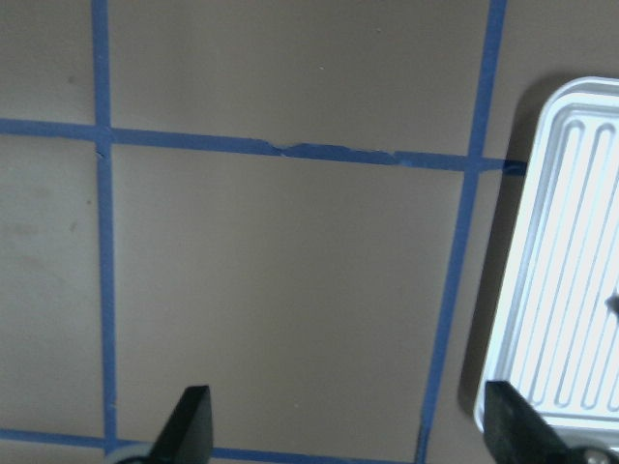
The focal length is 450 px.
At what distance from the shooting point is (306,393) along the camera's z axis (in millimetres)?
337

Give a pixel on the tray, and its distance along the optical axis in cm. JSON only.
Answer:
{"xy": [562, 289], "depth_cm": 31.0}

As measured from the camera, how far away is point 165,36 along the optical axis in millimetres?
274

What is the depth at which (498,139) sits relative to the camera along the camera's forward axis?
0.29 metres

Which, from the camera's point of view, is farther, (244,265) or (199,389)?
(244,265)

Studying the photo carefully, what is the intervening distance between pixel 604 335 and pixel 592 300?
0.098 feet

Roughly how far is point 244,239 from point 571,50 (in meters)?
0.24

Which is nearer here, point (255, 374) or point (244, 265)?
point (244, 265)

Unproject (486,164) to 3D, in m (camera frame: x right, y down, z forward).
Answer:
(0.113, -0.044, 0.291)

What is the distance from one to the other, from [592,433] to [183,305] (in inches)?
12.61

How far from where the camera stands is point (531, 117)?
28.3 centimetres

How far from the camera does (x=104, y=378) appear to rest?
1.106 feet

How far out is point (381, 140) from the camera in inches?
11.36

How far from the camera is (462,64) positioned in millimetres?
276

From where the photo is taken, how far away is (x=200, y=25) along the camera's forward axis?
27.2 centimetres

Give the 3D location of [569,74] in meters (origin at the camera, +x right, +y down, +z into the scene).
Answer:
(0.159, -0.097, 0.276)

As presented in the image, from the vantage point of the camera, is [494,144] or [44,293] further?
[44,293]

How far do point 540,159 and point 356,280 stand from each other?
0.14m
